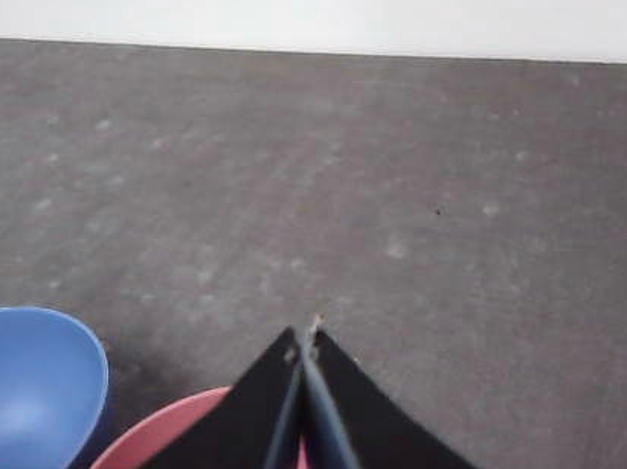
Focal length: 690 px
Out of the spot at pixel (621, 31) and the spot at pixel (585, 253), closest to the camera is the spot at pixel (585, 253).
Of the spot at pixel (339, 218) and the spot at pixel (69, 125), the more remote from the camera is the spot at pixel (69, 125).
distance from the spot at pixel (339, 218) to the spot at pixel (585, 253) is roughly 185mm
